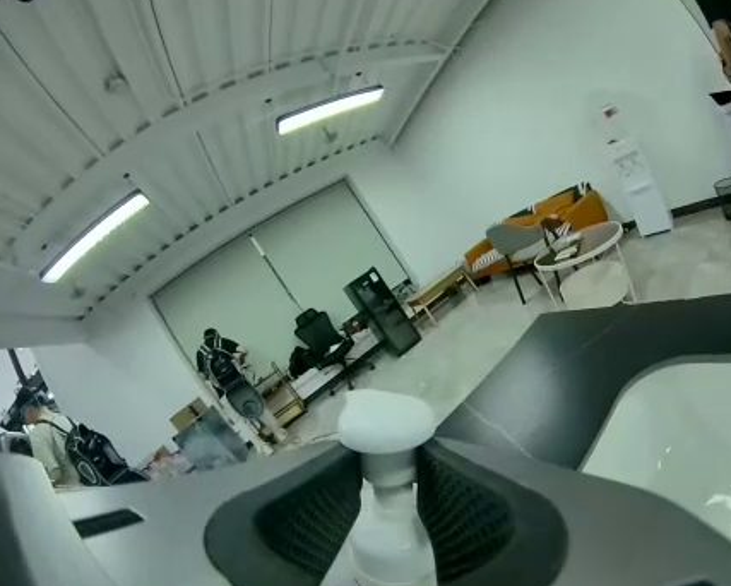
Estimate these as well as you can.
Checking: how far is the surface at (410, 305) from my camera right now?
343.4 centimetres

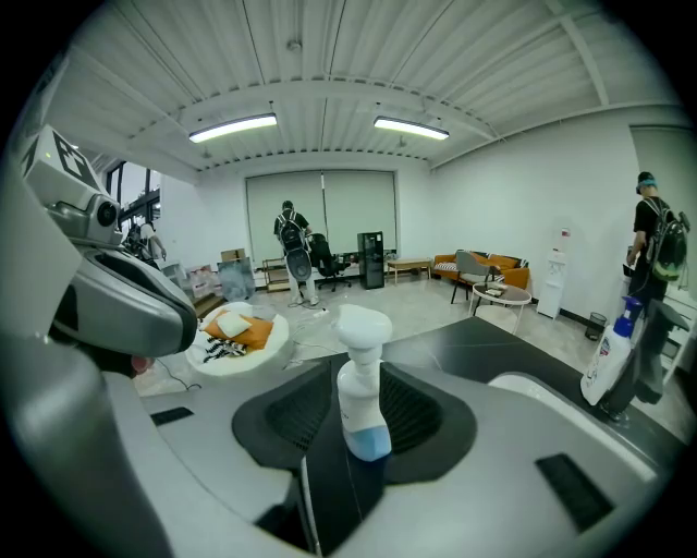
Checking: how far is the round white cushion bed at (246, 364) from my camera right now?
99.8 centimetres

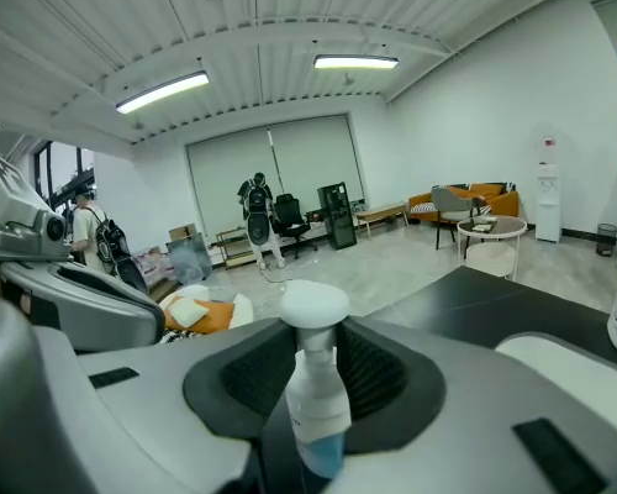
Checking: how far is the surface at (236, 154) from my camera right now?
335.8 centimetres

